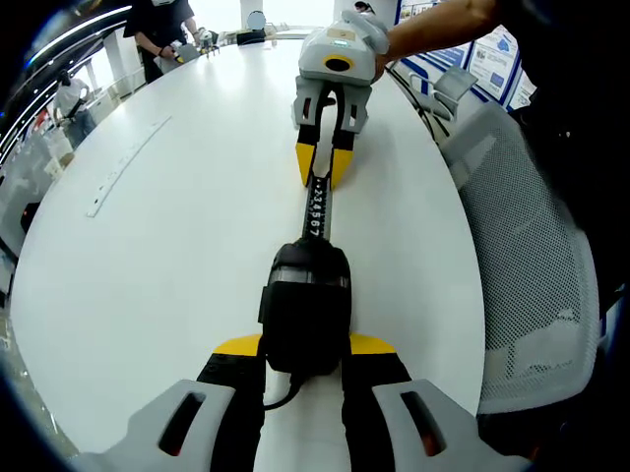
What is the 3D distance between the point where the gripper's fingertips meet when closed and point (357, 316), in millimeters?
82

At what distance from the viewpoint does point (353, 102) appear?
7.68 inches

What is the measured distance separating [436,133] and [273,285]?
2375 mm

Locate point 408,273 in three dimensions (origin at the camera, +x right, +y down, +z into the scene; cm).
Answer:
(10.5, 3.7, 20.6)

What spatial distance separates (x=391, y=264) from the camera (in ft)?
0.691

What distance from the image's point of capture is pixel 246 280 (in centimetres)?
19.5

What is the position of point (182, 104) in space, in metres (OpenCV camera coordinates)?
(-0.347, -0.366, 0.395)

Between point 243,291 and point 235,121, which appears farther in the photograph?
point 235,121

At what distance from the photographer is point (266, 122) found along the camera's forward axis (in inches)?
12.79

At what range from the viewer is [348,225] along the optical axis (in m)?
0.229

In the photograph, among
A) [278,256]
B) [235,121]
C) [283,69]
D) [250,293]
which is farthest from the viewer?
[283,69]

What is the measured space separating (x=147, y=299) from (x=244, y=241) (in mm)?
135

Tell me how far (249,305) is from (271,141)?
243mm

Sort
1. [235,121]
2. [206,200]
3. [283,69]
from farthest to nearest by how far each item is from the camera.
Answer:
[283,69] → [235,121] → [206,200]

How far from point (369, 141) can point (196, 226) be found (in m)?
0.291

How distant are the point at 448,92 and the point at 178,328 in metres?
2.379

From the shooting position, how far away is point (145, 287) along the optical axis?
0.577 feet

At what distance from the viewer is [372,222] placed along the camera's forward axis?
0.233 m

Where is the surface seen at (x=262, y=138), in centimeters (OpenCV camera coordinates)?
(-7.8, -16.2, 29.9)

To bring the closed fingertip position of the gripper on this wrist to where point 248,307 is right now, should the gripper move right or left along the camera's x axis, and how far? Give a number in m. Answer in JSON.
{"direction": "left", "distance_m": 0.062}

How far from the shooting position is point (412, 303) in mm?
191

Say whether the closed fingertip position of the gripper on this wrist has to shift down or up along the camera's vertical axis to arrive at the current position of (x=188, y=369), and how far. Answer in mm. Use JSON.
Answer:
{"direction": "down", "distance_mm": 67}

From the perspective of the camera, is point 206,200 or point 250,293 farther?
point 206,200

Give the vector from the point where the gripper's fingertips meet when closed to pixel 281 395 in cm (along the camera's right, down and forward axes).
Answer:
(-2.8, 7.0, 1.9)

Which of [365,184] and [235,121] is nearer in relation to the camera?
[365,184]

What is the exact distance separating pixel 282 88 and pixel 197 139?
26.3 cm

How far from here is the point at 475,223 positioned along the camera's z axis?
10.12 inches
